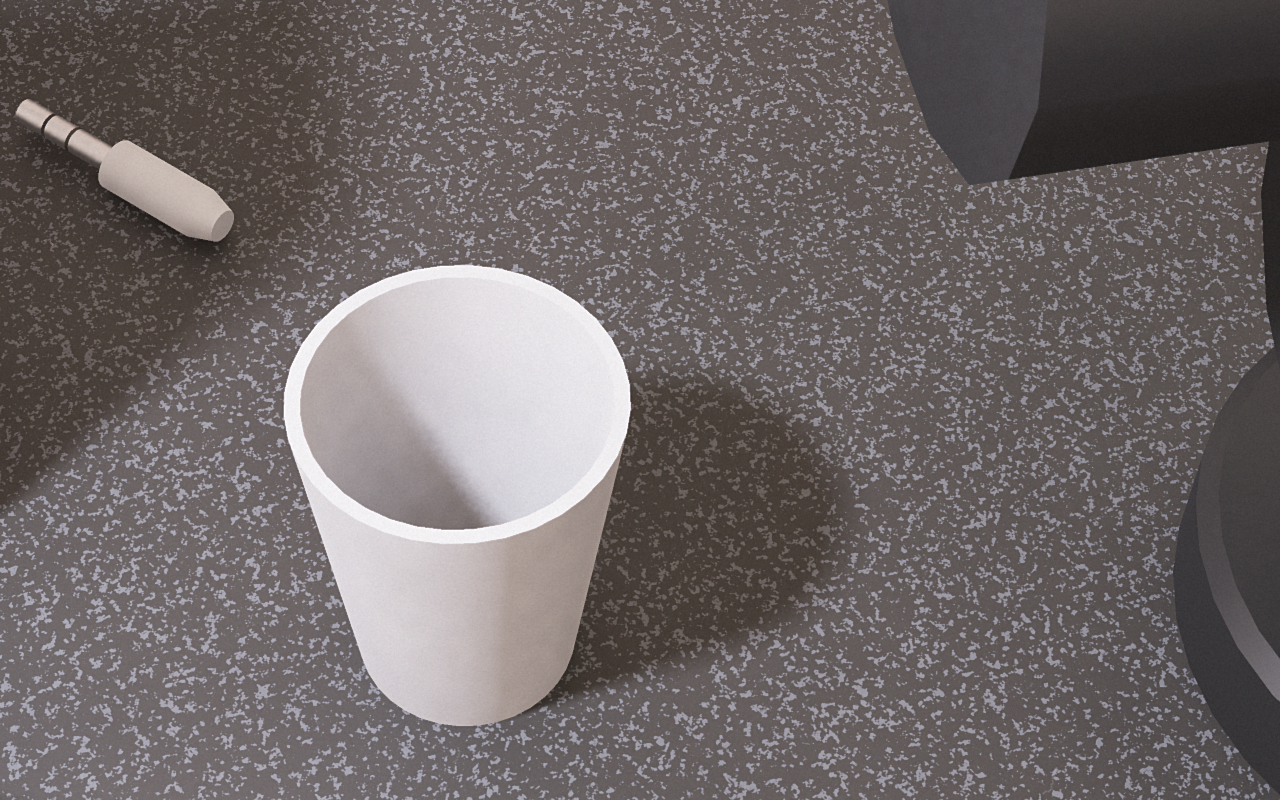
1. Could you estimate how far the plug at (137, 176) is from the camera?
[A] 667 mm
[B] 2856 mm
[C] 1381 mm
[A]
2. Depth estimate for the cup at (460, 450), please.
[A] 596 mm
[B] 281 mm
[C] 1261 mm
[A]
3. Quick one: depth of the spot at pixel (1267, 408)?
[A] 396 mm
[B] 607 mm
[B]
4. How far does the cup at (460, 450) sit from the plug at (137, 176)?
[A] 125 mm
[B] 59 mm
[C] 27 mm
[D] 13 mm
[A]
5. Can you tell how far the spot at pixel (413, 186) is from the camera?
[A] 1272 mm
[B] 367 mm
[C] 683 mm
[C]
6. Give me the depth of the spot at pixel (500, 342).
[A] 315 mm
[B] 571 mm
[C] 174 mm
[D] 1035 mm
[B]
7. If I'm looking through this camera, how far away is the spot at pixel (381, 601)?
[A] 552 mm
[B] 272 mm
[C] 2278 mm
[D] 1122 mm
[A]
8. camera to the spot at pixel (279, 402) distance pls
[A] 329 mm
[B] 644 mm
[B]
